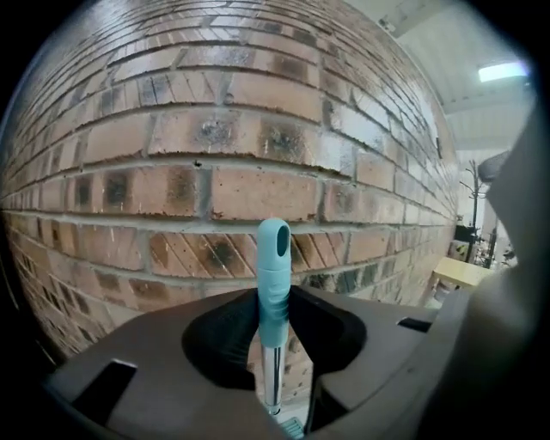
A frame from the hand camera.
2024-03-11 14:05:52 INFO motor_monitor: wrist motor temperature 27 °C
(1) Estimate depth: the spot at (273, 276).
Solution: 0.088 meters
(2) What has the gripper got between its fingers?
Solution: A teal handle with a metal shaft
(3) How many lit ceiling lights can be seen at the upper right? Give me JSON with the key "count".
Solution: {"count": 1}
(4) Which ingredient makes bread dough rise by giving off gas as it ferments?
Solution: Yeast
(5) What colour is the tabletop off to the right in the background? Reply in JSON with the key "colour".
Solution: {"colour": "yellow"}
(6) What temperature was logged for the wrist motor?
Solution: The wrist motor temperature was logged as 27 °C.
